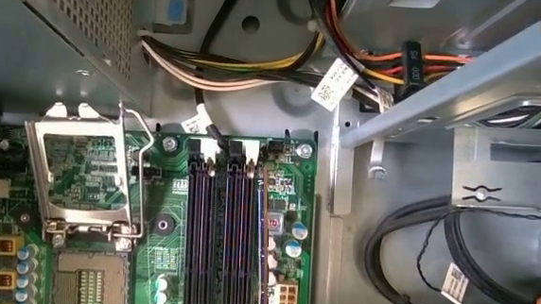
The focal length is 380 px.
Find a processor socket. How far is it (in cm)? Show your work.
Pixel: (87, 283)
Edge pixels: (53, 288), (129, 291)
Apparent size = sqrt((129 - 53)^2 + (291 - 288)^2) = 76 px
Physical size ≈ 4.0 cm
Distance = focal length * physical size / apparent size = 380 * 4.0 / 76 = 20.0 cm
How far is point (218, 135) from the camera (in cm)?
19.4
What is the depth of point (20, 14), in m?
0.090
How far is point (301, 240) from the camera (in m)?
0.201
